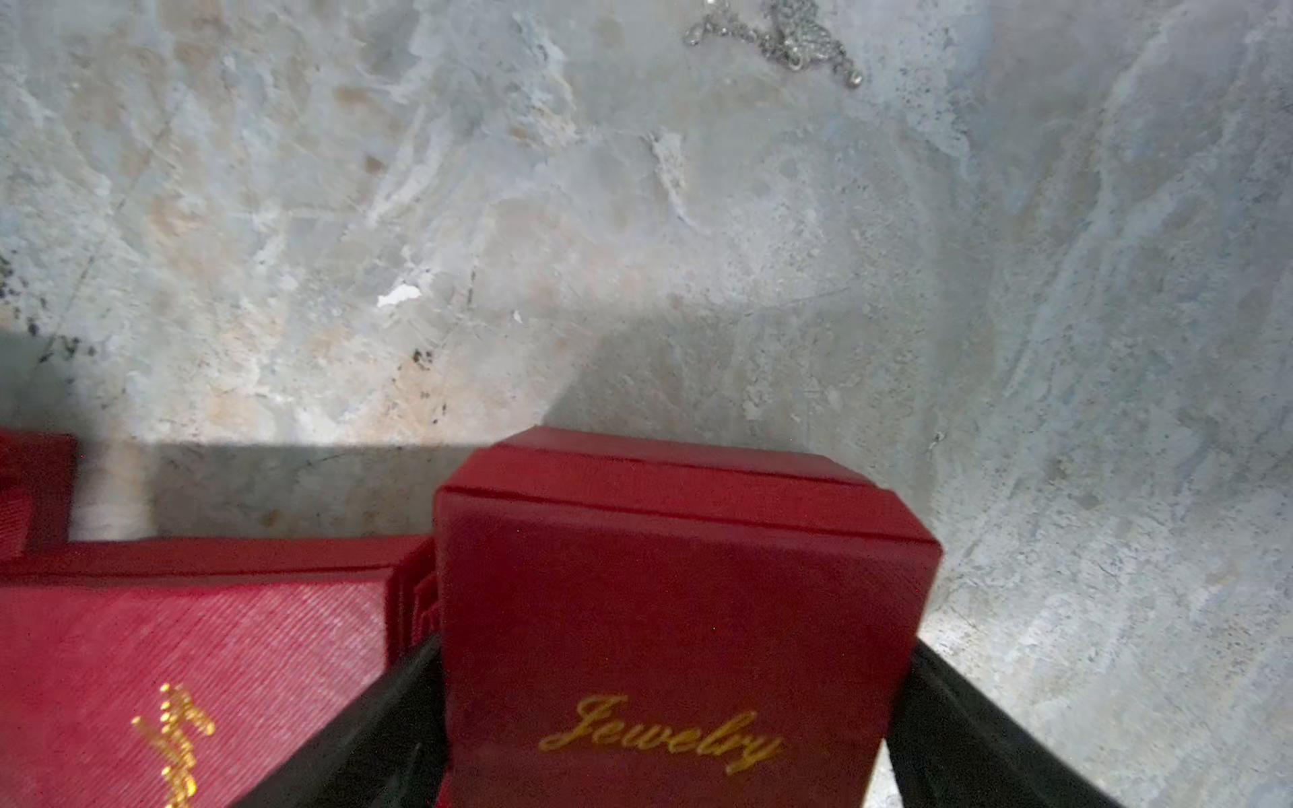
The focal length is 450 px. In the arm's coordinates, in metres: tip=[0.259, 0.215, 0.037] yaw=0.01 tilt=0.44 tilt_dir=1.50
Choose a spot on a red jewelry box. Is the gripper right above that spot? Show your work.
Red jewelry box: at (684, 596)
Where the gripper would land: (661, 658)
Error right in the picture ≈ 0.003 m
Error up in the picture ≈ 0.020 m
Picture right, in the arm's axes = (cos(yaw), sin(yaw)) = (cos(0.01), sin(0.01)) = (1.000, 0.010)
Picture up, in the arm's axes = (-sin(yaw), cos(yaw)) = (-0.010, 1.000)
Move = error right × picture right + error up × picture up = 0.003 × (1.000, 0.010) + 0.020 × (-0.010, 1.000) = (0.003, 0.020) m
New position = tip + move = (0.259, 0.215) + (0.003, 0.020) = (0.262, 0.235) m
Length of the move = √(0.003² + 0.020²) = 0.02022 m
Lined up (within 0.02 m)? 0.02022 ≥ 0.02, so no
